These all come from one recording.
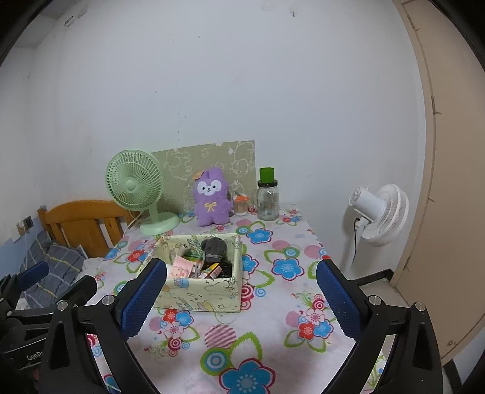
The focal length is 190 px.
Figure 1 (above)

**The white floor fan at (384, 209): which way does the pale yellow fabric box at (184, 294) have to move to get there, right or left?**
right

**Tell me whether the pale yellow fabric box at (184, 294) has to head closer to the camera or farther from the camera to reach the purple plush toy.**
farther

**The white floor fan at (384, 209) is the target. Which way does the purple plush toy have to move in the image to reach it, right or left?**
right

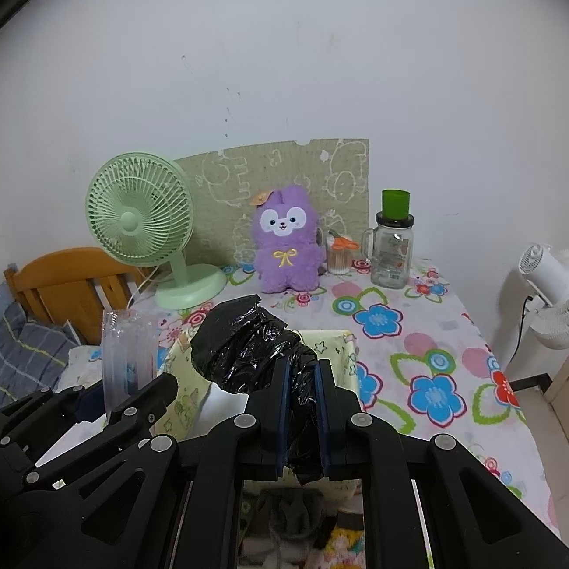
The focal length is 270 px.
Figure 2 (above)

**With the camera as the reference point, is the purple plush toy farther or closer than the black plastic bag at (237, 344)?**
farther

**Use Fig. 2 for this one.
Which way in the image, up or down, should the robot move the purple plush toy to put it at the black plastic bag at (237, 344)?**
down

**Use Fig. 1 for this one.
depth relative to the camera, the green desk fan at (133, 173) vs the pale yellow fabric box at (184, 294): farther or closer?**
farther

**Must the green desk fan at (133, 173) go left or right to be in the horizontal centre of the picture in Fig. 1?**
right

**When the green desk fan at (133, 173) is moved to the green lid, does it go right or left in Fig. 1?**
right

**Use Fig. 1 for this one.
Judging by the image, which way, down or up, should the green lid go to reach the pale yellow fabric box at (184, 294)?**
down

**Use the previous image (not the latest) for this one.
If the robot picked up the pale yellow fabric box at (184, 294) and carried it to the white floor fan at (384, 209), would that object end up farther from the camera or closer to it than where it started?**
farther

